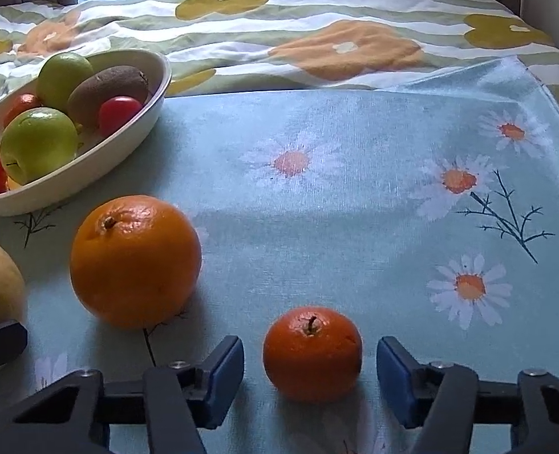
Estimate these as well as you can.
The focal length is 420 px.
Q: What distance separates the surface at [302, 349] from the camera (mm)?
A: approximately 139 mm
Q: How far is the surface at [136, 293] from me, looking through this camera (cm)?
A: approximately 16.0 cm
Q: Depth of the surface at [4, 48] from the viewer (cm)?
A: approximately 106.7 cm
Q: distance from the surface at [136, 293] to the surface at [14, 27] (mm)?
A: approximately 1532 mm
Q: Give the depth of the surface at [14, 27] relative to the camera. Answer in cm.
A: approximately 116.7 cm
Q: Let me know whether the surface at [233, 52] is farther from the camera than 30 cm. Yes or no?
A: yes
